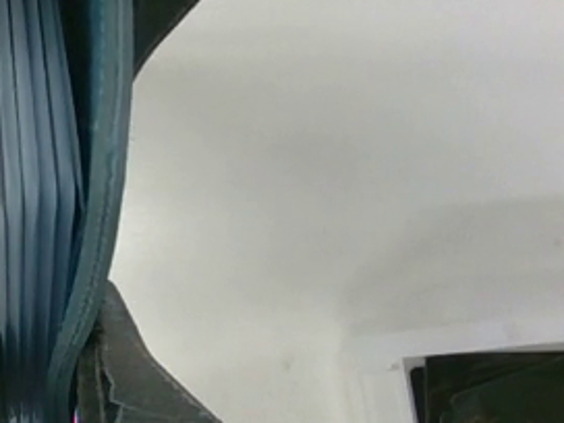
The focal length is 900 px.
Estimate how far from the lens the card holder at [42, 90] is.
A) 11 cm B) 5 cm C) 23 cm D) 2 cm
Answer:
A
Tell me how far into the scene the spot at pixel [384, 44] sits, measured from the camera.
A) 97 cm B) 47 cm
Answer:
B
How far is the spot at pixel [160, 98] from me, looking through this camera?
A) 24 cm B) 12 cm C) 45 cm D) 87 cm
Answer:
C
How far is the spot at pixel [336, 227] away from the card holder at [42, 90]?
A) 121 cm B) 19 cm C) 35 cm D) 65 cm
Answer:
C
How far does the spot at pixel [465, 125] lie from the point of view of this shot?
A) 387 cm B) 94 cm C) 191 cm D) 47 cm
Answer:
D
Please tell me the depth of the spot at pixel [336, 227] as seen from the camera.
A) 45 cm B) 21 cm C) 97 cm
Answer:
A
